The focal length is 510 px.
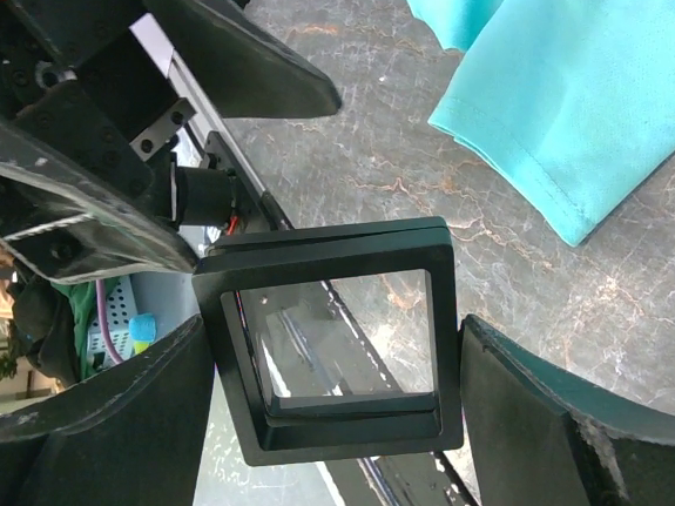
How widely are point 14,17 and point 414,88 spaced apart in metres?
0.24

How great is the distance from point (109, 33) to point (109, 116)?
34mm

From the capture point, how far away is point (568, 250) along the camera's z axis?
26.1 centimetres

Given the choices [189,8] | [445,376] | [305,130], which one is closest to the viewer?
[445,376]

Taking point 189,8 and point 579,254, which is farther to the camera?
point 579,254

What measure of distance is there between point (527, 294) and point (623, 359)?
0.194ft

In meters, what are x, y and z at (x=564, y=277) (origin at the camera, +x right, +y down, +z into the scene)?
(0.118, 0.013, 0.263)

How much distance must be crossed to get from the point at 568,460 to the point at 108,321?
836 millimetres

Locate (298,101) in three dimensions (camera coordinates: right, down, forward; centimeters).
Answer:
(-1.4, -5.7, 19.2)

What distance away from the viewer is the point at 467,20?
27.5 cm

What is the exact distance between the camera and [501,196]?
0.29m

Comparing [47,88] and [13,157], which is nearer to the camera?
[13,157]

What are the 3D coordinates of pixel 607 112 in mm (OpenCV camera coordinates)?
(128, -67, 239)

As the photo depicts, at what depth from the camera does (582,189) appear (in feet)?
0.82

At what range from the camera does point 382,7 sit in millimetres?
379

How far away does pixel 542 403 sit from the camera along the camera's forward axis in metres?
0.08

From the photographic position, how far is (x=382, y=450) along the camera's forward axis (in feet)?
0.49

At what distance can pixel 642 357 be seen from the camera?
0.23m

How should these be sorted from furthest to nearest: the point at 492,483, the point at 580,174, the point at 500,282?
the point at 500,282 → the point at 580,174 → the point at 492,483

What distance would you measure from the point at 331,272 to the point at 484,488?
64mm

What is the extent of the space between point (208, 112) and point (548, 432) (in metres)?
0.62

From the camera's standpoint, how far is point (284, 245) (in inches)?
5.46

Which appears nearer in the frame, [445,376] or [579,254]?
[445,376]
